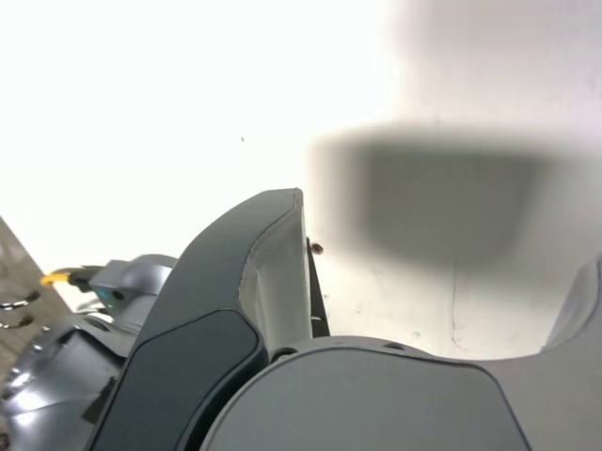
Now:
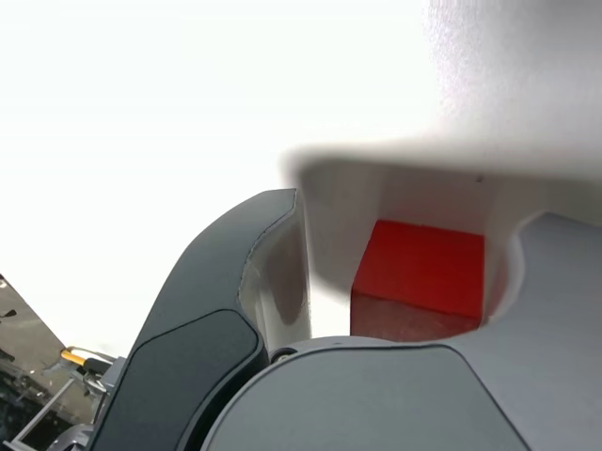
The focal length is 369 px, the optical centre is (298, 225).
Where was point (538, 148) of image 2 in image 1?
out of view
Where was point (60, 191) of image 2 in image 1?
out of view
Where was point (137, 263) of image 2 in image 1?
[132, 39]
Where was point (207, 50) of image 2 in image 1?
out of view
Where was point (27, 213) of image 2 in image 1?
out of view
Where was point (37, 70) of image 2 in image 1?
out of view
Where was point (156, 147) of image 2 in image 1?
out of view
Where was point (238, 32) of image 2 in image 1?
out of view
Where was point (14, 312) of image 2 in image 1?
out of view
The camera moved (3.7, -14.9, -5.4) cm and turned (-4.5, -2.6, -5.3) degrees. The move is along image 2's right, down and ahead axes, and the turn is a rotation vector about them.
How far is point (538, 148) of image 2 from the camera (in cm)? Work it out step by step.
Same point in image 1: out of view, so can't triangulate
Estimated depth ≈ 11.0 cm
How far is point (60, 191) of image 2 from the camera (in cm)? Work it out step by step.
Same point in image 1: out of view, so can't triangulate
Estimated depth ≈ 22.6 cm
